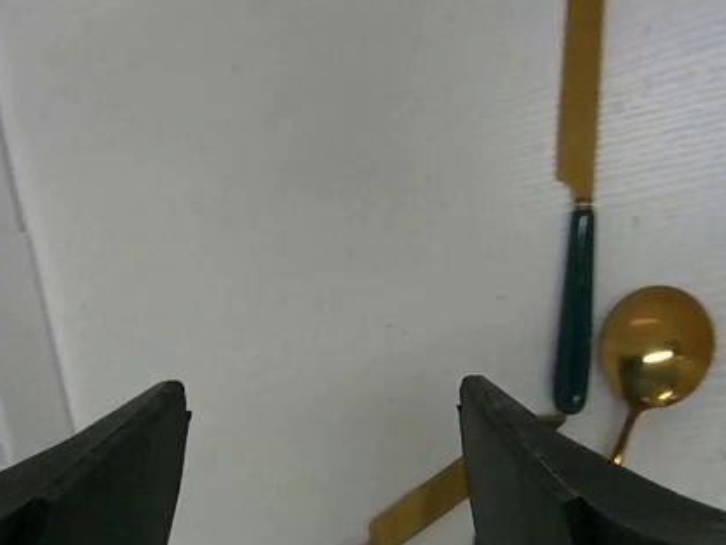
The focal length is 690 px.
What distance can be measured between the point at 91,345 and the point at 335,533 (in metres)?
0.161

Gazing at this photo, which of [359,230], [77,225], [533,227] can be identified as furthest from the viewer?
[77,225]

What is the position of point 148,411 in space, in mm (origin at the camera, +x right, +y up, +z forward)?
(-38, -25, 119)

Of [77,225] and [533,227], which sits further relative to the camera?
[77,225]

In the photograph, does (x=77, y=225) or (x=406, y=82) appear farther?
(x=77, y=225)

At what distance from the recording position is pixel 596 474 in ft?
0.292

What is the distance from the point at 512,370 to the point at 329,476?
3.91 inches

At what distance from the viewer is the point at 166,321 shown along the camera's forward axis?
1.125 feet

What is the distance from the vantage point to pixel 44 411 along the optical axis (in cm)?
35.2

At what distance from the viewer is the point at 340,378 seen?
31.3 centimetres

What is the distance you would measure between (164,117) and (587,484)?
0.301 m

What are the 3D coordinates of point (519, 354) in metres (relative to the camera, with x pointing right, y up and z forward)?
(0.065, -0.034, 0.287)

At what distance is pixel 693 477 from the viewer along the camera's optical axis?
266 mm

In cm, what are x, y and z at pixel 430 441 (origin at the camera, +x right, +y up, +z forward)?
(3.0, -7.4, 30.1)

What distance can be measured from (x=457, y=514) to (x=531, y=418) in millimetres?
201

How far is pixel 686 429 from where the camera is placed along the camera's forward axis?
0.875 ft

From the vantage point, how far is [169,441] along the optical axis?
13.1 centimetres

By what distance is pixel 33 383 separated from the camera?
0.349 m

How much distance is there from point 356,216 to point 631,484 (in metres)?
0.231

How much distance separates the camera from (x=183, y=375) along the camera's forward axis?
34.1 centimetres

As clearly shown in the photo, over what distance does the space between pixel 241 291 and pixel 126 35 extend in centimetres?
14.1

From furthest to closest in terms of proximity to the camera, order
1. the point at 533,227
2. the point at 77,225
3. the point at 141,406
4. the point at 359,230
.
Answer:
the point at 77,225
the point at 359,230
the point at 533,227
the point at 141,406

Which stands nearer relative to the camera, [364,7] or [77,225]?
[364,7]
